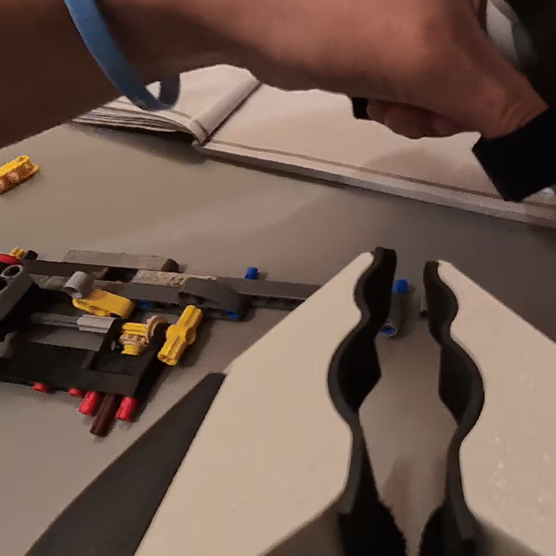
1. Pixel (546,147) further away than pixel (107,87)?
no
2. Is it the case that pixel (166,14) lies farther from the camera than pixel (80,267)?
no
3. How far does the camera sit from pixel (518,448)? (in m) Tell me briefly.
About 0.072 meters.
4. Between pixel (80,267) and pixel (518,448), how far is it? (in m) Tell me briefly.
Roughly 0.229 meters in a straight line.
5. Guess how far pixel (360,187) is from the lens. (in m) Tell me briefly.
It's about 0.260 meters away.
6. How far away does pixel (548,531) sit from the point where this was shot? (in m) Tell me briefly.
0.060 meters.
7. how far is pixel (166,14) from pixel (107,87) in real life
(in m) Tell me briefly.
Straight line: 0.039 meters.
